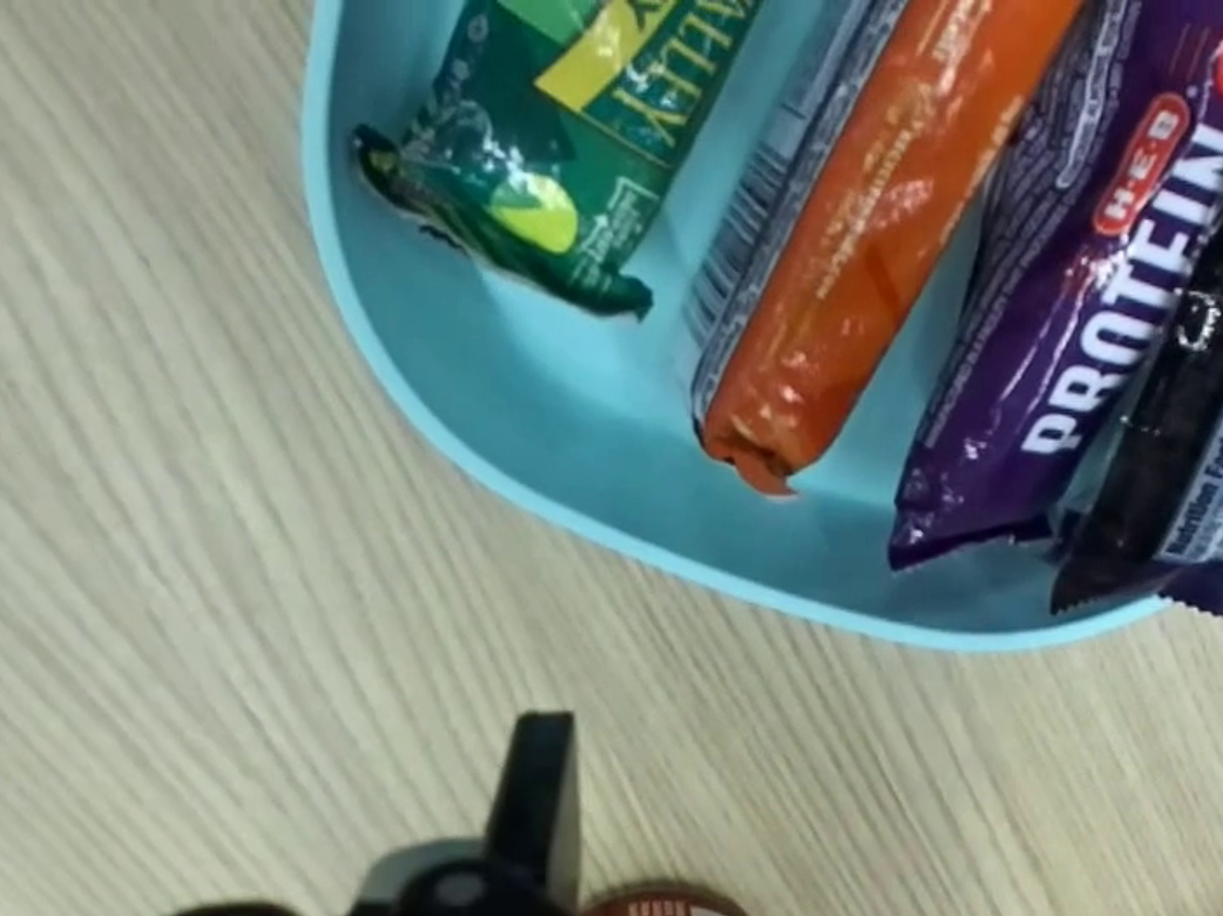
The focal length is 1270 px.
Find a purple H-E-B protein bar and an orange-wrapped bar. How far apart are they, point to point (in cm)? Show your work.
Purple H-E-B protein bar: at (1105, 296), depth ≈ 20.2 cm
Orange-wrapped bar: at (887, 242), depth ≈ 19.0 cm
Gap in the image plane ≈ 3.7 cm
Depth gap = 20.2 − 19.0 = 1.2 cm
Total distance = √(gap in the image plane² + depth gap²) = √(3.7² + 1.2²) = 3.9 cm
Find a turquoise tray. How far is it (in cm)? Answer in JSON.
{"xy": [636, 434], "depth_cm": 24.5}
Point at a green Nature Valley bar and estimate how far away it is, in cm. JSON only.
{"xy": [582, 157], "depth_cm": 19.7}
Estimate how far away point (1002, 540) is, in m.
0.252
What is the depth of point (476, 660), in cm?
26.9
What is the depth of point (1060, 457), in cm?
22.2
